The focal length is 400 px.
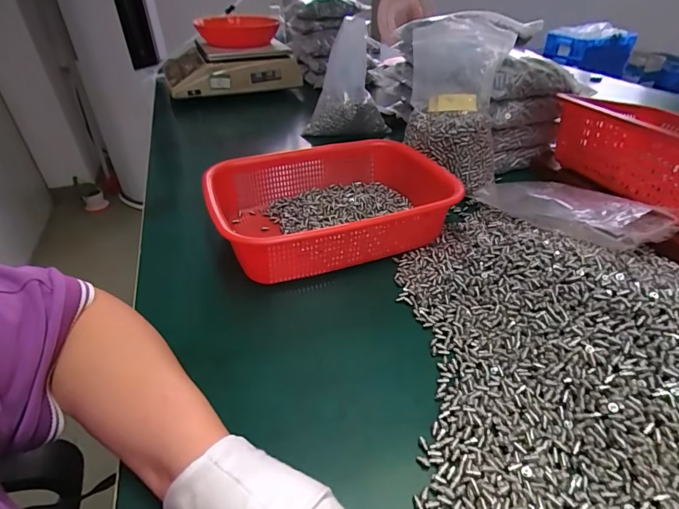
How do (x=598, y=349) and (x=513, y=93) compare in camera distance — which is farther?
(x=513, y=93)

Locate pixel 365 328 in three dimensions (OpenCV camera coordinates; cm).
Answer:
(2.6, 7.2, 38.8)

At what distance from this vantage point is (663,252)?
464 mm

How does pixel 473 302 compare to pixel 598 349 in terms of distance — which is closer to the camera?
pixel 598 349

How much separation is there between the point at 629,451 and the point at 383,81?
1.041m

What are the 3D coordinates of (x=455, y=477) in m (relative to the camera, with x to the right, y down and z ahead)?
(0.078, 0.150, 0.266)

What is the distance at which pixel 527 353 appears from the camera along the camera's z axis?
335mm

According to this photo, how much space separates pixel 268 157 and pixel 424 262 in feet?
0.823

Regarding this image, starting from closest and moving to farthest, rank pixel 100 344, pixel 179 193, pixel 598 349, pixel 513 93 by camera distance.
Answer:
pixel 100 344, pixel 598 349, pixel 513 93, pixel 179 193

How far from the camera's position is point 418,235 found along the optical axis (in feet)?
1.495

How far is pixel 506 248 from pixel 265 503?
0.341m

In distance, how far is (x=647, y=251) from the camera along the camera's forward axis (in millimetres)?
463

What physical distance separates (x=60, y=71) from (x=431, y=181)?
1.977 meters

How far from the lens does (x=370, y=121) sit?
0.775 m

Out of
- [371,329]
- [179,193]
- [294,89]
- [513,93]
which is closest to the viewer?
[371,329]

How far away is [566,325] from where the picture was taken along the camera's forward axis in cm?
33.9

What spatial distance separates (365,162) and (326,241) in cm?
20.7

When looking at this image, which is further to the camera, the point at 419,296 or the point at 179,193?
the point at 179,193

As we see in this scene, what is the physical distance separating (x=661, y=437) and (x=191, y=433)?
0.305 metres

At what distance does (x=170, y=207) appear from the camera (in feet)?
3.701

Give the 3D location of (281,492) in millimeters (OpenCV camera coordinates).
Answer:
(-30, 122, 203)

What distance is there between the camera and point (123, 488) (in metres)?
0.249

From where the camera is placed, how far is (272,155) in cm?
53.4
